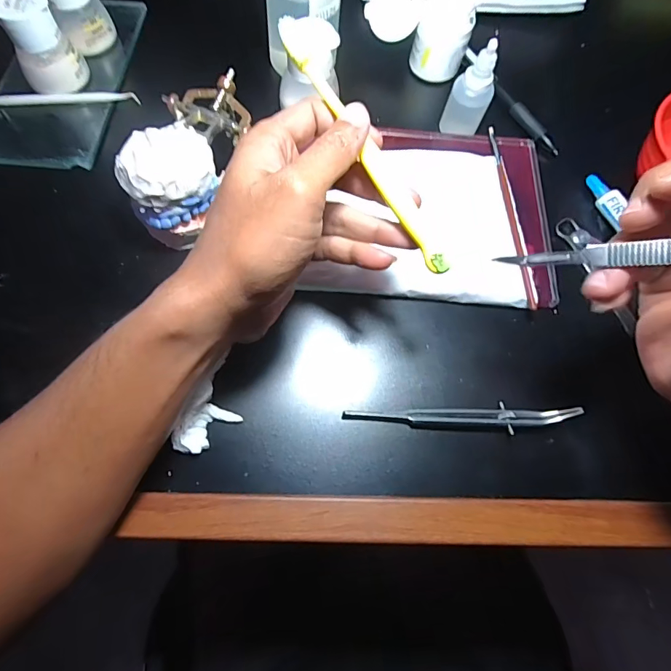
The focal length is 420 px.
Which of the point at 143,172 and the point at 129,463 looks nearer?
the point at 129,463

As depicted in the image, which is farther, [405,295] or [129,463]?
[405,295]

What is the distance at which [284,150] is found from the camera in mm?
206

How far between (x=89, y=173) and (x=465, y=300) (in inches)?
12.07

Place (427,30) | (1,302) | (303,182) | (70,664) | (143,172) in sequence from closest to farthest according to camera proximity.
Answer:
(303,182) → (143,172) → (1,302) → (427,30) → (70,664)

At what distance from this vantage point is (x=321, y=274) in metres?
0.290

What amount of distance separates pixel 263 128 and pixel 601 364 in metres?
0.253

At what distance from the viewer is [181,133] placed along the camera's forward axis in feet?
0.864

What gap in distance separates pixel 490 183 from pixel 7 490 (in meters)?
0.360

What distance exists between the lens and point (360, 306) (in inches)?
11.87

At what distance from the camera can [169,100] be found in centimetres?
28.0

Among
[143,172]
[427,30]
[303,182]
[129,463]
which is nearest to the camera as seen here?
[303,182]

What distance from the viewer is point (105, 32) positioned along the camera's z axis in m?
0.349

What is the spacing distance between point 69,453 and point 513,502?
24.0 centimetres

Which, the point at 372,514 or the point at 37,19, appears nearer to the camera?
the point at 372,514

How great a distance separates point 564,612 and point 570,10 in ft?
3.705

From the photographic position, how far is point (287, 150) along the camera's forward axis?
0.686 feet

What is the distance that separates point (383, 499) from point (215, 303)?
15.3 cm

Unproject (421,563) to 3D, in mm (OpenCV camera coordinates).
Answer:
(92, 251, 485)

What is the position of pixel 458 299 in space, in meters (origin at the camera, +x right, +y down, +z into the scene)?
(0.085, -0.026, 0.302)

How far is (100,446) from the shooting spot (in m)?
0.191

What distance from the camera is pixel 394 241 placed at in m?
0.227

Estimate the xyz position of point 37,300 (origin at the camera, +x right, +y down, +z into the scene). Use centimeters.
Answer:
(-21.3, -2.6, 28.5)
